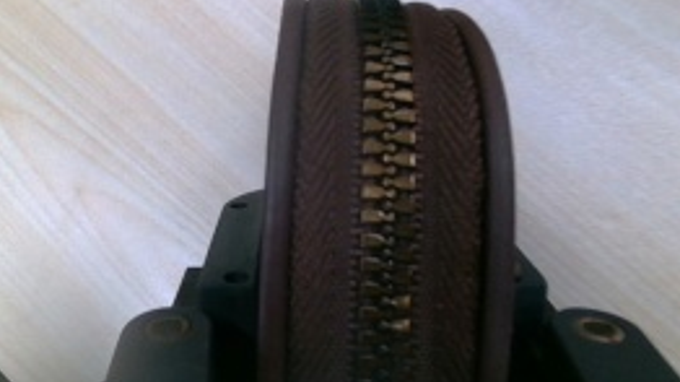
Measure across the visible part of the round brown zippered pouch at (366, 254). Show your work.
True size ≈ 3.0 cm
Endpoints: (264, 251), (513, 259)
Size in the image = √((513 − 264)² + (259 − 251)²) = 249 px
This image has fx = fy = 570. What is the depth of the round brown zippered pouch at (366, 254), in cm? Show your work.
Distance = focal length × true size / size in the image = 570 × 3.0 / 249 = 6.9 cm
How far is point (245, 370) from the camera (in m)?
0.080
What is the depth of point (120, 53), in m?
0.169
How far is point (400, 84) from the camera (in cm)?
6.7
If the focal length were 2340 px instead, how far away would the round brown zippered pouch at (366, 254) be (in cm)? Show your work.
Distance = focal length × true size / size in the image = 2340 × 3.0 / 249 = 28.2 cm
